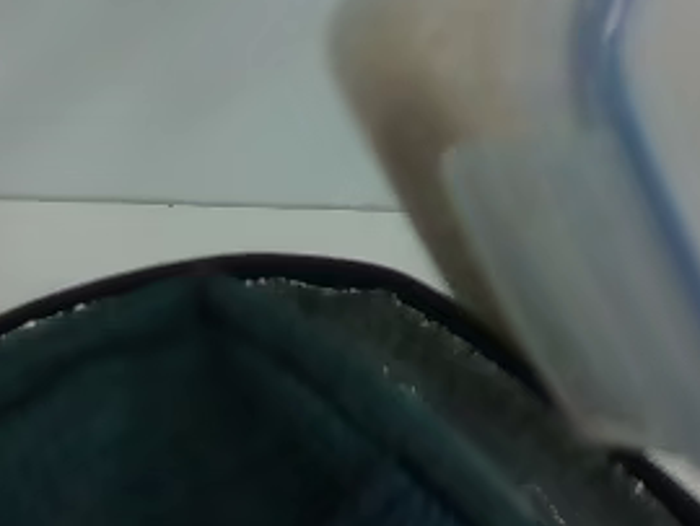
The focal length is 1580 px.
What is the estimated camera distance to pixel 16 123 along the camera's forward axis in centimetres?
53.5

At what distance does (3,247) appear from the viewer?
1.846 feet

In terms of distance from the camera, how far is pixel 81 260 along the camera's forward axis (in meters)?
0.591

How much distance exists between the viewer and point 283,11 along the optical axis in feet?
1.893

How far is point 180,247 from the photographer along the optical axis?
64.5 cm

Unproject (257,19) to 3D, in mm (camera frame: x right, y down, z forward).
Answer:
(-33, -89, 570)

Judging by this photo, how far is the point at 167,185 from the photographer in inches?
25.16

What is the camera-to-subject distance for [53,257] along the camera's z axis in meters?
0.579

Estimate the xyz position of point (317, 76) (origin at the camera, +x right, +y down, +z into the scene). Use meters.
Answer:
(-0.013, -0.075, 0.632)

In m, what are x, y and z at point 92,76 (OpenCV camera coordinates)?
(-0.089, -0.064, 0.537)

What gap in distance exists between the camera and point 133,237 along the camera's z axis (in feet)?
2.052

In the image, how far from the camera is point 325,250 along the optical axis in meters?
0.727
